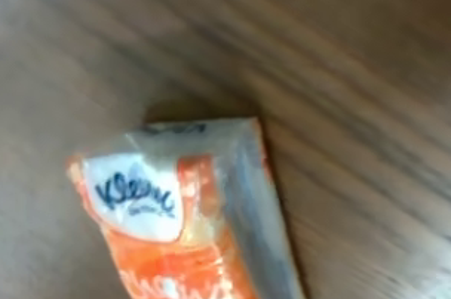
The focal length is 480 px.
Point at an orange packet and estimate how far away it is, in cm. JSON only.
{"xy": [175, 190], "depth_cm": 11.2}
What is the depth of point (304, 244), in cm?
15.4
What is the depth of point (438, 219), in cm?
13.0
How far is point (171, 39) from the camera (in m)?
0.134
